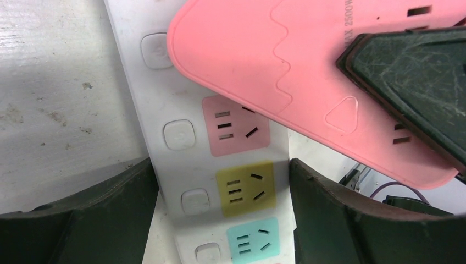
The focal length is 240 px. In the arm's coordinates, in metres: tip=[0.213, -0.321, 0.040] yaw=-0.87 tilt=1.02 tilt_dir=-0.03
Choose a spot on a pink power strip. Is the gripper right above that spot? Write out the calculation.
Pink power strip: pixel (258, 49)
Where the gripper would land: (223, 162)
Offset right in the image: about -0.031 m (as if seen from straight overhead; perspective puts the point's pixel right of the landing spot)
Offset up in the image: about 0.059 m
Image right, in the arm's axes = (cos(yaw), sin(yaw)) = (cos(-0.87), sin(-0.87)) = (0.645, -0.764)
Image up, in the arm's axes = (-sin(yaw), cos(yaw)) = (0.764, 0.645)
Move = offset right * image right + offset up * image up = -0.031 * (0.645, -0.764) + 0.059 * (0.764, 0.645) = (0.025, 0.062) m
Goal = tip + move = (0.213, -0.321) + (0.025, 0.062) = (0.238, -0.259) m
Distance to move = sqrt(0.025^2 + 0.062^2) = 0.067 m
Lined up (within 0.02 m)? 0.067 >= 0.02, so no
